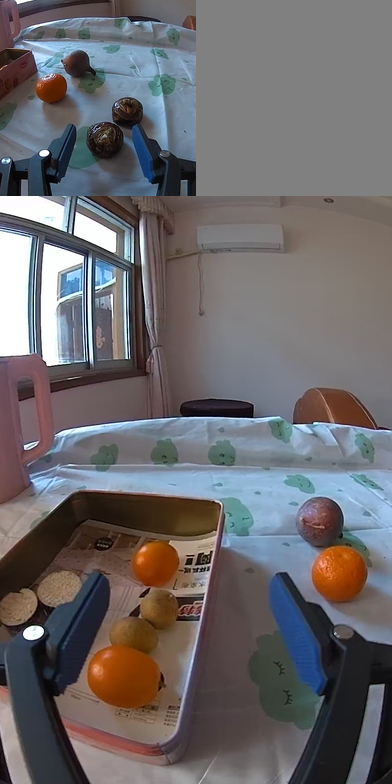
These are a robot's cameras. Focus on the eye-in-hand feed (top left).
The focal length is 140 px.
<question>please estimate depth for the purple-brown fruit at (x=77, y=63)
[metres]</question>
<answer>0.21 m</answer>
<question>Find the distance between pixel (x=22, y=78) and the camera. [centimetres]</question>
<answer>24 cm</answer>
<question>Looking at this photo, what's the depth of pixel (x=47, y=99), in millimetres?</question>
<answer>178 mm</answer>
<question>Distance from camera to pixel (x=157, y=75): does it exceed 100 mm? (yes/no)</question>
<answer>Yes</answer>
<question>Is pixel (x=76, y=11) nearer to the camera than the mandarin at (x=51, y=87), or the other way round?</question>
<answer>The mandarin at (x=51, y=87)</answer>
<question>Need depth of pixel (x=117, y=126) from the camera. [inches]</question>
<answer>5 in</answer>
